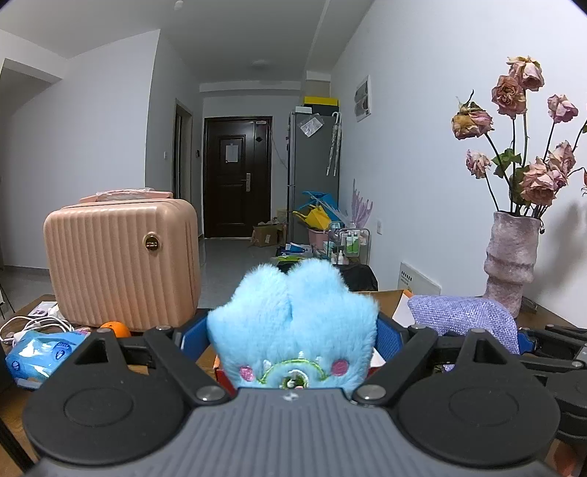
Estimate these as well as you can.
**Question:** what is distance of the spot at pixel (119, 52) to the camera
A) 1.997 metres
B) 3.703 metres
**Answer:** A)

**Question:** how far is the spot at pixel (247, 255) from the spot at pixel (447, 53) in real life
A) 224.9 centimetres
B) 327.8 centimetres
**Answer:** B)

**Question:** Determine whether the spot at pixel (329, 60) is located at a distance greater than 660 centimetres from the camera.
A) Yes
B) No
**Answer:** B)

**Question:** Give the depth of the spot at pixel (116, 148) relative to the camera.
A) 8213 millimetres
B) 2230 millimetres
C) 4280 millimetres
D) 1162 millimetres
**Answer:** B)

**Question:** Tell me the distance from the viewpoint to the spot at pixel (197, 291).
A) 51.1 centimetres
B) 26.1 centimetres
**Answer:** A)

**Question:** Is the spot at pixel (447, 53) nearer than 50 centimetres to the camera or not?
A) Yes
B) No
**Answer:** B)

